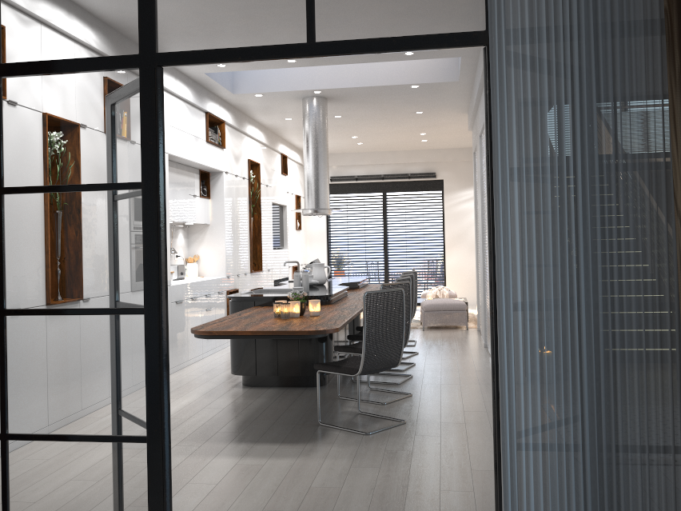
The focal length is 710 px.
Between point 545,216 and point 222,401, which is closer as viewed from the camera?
point 545,216

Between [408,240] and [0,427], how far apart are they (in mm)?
12831

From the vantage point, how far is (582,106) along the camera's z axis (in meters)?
2.39

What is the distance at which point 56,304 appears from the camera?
9.68 ft

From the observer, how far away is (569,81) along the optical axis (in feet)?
7.82

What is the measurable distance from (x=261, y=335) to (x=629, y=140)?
9.72 feet

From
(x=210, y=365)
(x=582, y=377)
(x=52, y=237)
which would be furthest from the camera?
(x=210, y=365)

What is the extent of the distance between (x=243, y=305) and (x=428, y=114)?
5557mm

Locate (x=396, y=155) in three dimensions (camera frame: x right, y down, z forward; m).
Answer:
(1.21, -2.15, 15.18)

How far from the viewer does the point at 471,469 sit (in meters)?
4.26

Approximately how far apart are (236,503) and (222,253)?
614 cm

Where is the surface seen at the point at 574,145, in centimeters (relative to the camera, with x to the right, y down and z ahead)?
(79, -37, 241)

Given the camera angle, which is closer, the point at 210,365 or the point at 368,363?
the point at 368,363

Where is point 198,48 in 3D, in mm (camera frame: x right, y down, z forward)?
(-575, -839, 2844)

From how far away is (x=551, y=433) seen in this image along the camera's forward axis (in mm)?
2428

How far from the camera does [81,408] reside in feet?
9.65

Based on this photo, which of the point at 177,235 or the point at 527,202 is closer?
the point at 527,202

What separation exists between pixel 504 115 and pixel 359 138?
36.3 ft

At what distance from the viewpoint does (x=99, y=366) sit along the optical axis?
293 centimetres

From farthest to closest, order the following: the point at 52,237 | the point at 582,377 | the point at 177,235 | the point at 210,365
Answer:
the point at 177,235 > the point at 210,365 > the point at 52,237 > the point at 582,377

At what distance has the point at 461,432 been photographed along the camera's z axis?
5.08 m

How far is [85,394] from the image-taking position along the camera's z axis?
2.94 meters

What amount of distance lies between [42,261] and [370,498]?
6.80ft
